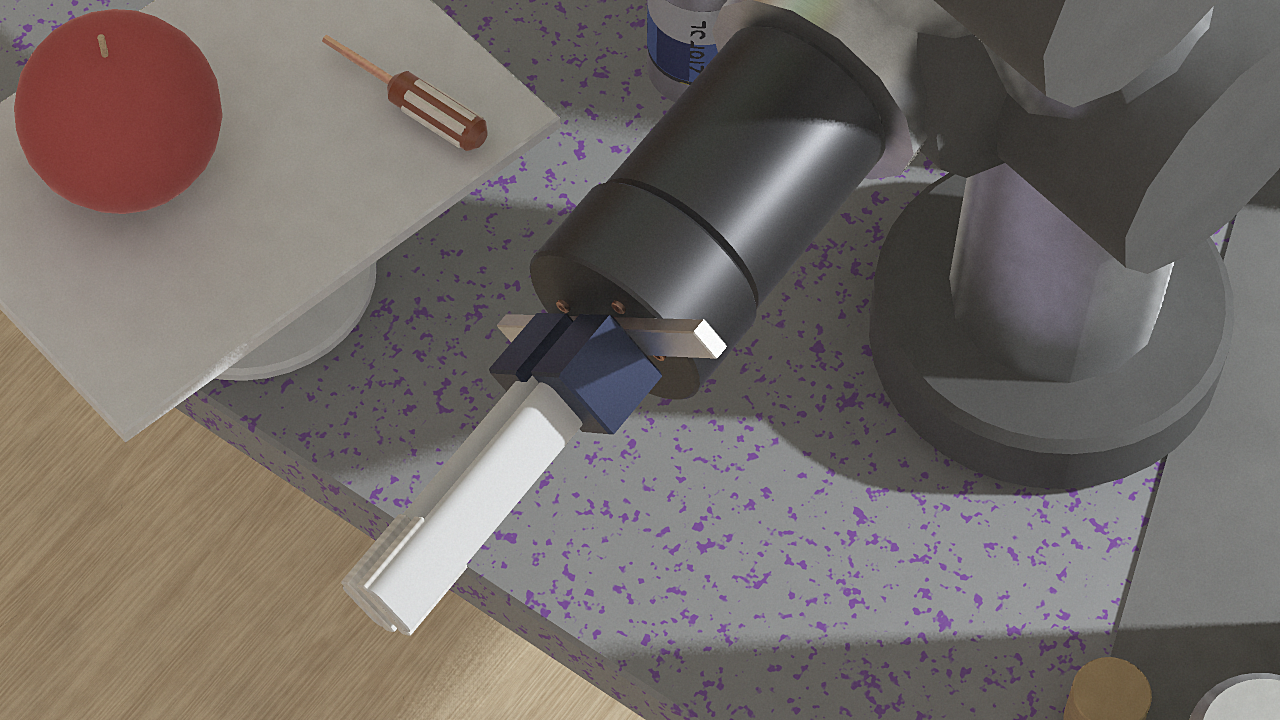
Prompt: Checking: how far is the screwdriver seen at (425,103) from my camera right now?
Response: 113 centimetres

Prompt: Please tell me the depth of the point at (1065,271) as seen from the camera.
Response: 108 centimetres

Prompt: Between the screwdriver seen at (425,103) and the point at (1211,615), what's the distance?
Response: 35 centimetres

